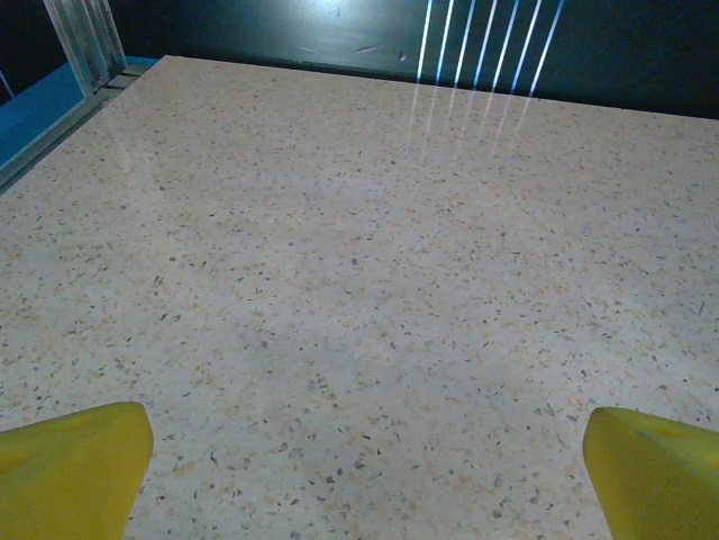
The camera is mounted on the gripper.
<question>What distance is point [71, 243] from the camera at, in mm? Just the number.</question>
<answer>244</answer>
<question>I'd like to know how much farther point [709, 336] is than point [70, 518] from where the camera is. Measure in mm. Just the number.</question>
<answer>152</answer>
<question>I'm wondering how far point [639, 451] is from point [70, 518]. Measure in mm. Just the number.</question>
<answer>96</answer>
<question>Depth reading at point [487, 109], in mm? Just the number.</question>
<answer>387</answer>
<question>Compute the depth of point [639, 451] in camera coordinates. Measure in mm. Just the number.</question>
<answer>75</answer>
